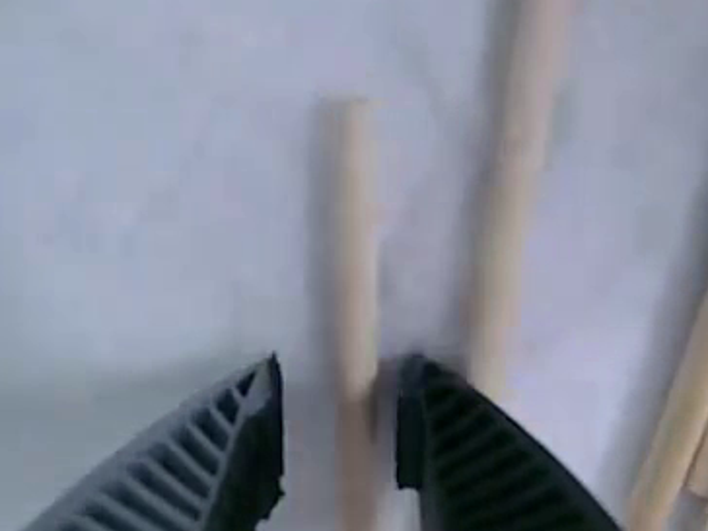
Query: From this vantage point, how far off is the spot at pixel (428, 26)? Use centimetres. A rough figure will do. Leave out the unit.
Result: 11
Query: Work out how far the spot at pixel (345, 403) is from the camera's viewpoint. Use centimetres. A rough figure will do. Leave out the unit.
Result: 13
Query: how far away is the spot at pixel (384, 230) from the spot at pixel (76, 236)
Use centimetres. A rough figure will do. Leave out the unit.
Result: 4
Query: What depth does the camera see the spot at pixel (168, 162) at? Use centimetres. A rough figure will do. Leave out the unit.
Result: 12
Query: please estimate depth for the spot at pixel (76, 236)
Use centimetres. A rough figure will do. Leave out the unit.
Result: 12
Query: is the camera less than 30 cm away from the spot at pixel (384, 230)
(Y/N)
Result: Y
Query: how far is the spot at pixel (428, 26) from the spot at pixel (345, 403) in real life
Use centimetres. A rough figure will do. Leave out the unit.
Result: 6
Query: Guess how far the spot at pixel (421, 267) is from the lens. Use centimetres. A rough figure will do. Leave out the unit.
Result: 12
